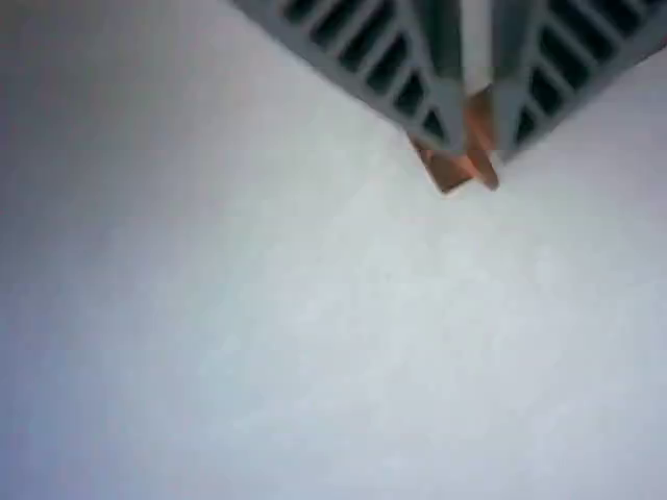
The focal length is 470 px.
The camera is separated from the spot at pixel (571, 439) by 149 millimetres.
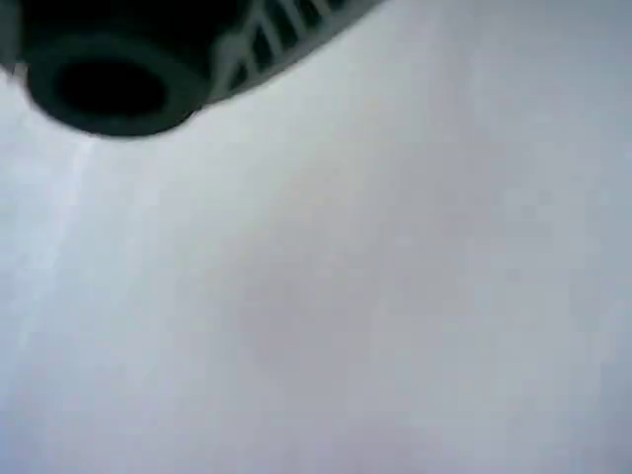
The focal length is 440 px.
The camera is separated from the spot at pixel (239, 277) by 267 millimetres.
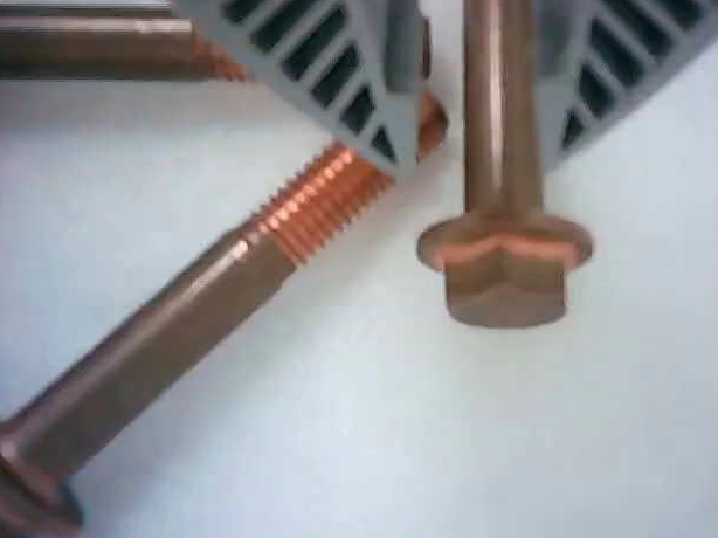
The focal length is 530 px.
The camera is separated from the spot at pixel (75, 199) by 160 millimetres.
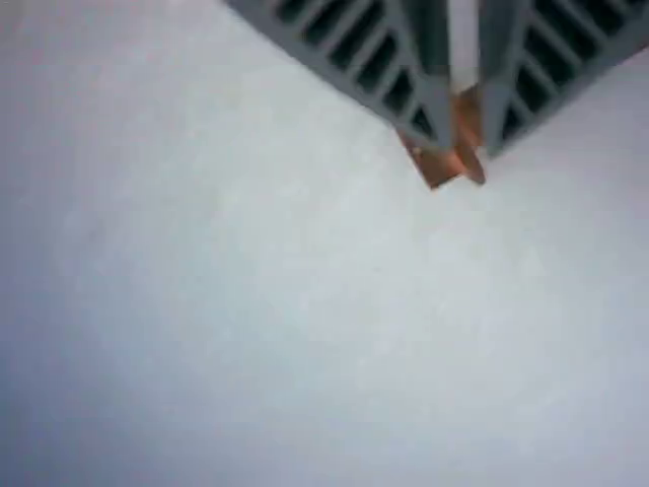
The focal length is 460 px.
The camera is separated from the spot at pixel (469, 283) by 181 millimetres.
